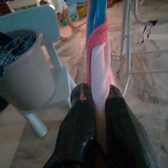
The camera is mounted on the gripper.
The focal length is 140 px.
camera range to point [7, 74]: 0.476 meters
the blue bars at [95, 21] z-depth: 0.079 meters
distance camera to point [35, 40]: 0.617 meters
